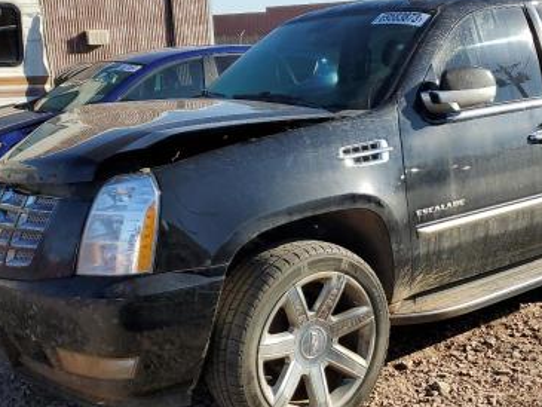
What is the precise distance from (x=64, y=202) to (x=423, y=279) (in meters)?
1.66

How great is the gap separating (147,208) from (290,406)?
102cm

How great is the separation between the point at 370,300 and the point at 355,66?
1268mm

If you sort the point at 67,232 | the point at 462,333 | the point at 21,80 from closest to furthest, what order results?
the point at 67,232 → the point at 462,333 → the point at 21,80

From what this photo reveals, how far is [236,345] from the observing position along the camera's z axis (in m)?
2.88

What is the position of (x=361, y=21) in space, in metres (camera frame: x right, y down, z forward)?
(0.50, -0.99, 4.10)

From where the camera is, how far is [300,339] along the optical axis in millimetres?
3074

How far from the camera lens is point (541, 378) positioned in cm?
356

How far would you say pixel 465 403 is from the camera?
3.37m

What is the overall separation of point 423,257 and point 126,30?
1261 cm

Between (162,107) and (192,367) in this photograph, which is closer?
(192,367)

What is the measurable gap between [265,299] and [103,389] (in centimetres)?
68

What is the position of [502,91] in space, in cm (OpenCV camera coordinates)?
(119, -58, 379)

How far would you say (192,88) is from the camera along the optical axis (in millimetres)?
7157

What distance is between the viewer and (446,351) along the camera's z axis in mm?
3965

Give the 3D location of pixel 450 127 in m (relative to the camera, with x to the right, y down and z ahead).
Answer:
(0.85, -0.36, 3.51)

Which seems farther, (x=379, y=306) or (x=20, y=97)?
(x=20, y=97)

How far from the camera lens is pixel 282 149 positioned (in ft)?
10.1

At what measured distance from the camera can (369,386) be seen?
3266mm

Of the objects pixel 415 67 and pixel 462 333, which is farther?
pixel 462 333

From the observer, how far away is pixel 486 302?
3575mm

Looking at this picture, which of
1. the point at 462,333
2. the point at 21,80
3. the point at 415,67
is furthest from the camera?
the point at 21,80

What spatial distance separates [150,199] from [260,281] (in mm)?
515
